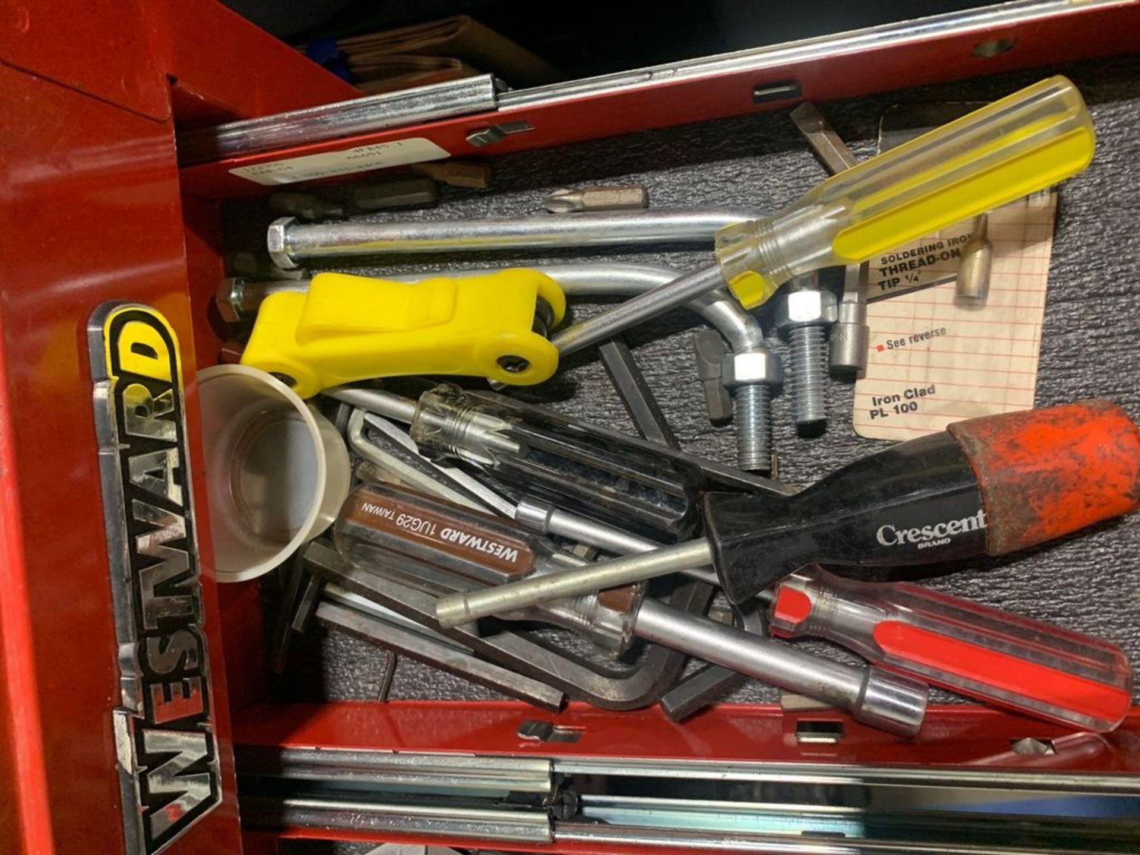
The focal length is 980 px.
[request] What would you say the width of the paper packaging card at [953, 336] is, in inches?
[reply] 2.5 inches
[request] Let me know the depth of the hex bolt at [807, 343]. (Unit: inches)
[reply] 12.0 inches
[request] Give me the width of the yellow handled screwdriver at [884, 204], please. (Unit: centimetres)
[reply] 2.4 centimetres
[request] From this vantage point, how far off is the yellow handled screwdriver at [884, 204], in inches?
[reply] 10.7 inches
